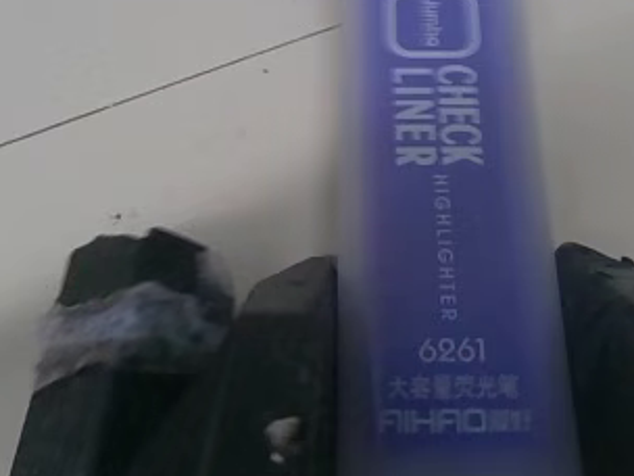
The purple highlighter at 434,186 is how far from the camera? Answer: About 9.1 centimetres.
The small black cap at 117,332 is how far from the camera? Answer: About 8.4 centimetres.
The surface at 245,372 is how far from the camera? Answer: About 7.0 centimetres.
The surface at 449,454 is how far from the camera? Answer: About 8.0 centimetres.
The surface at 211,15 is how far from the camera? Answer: About 12.4 centimetres.
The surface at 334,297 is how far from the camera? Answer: About 8.7 centimetres.
